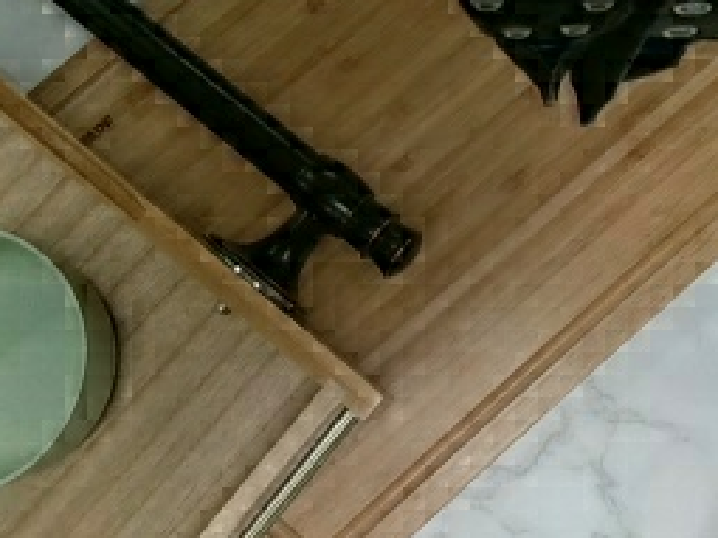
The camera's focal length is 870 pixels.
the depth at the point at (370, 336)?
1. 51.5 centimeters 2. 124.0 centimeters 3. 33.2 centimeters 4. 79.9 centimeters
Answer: 1
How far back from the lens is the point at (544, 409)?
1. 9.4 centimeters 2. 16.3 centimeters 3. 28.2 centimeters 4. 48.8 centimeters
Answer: 4
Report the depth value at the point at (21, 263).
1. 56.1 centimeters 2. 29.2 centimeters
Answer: 1
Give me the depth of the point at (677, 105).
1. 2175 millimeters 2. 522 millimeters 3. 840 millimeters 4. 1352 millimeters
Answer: 2
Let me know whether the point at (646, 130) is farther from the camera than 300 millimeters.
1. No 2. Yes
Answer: 2
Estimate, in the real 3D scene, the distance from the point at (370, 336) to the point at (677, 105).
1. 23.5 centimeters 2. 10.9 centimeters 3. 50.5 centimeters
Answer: 1
